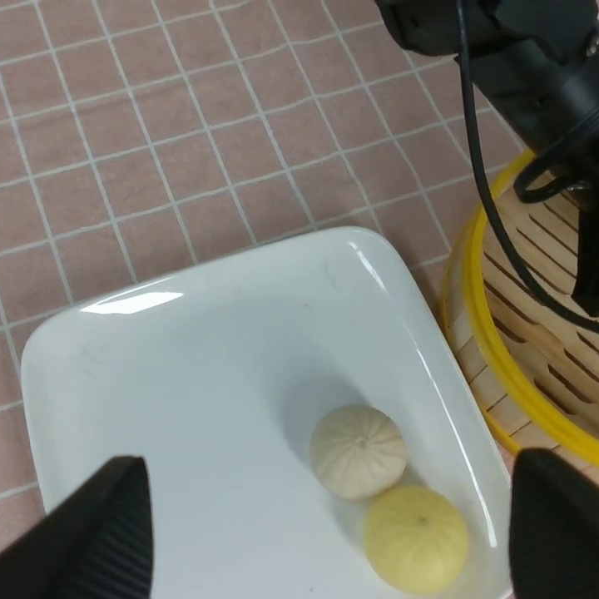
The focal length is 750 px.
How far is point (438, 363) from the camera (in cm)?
45.0
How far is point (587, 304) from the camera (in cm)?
38.3
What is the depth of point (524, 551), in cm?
11.2
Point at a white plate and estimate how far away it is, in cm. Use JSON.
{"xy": [188, 373], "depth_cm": 44.8}
